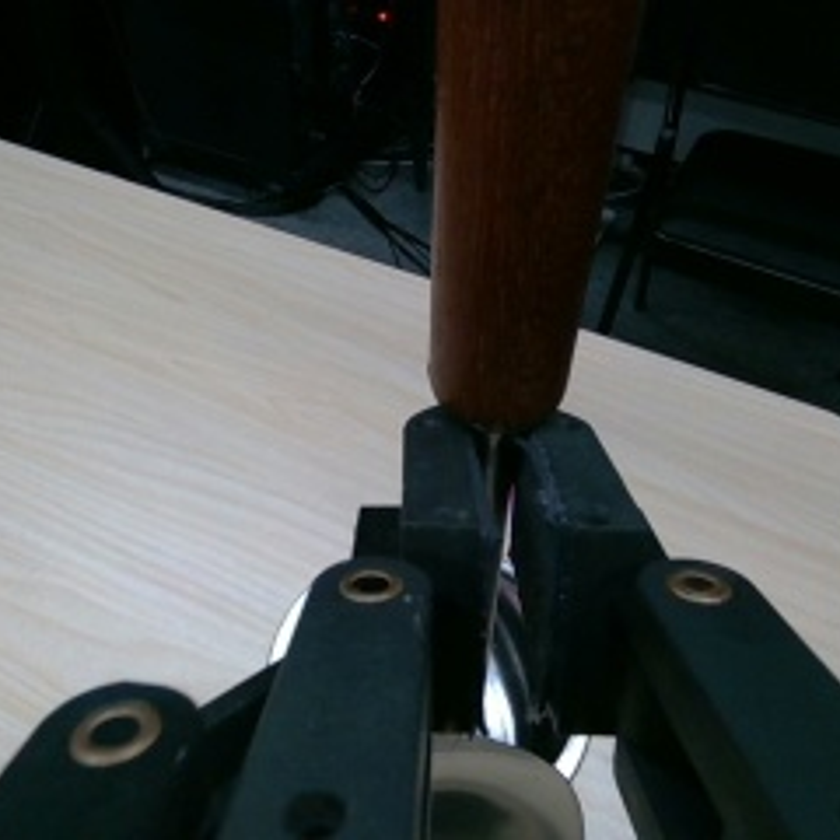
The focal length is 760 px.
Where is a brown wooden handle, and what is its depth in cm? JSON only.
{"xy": [533, 54], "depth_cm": 7.0}
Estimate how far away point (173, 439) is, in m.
0.441
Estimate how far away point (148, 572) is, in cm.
37.8
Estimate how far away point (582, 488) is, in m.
0.087
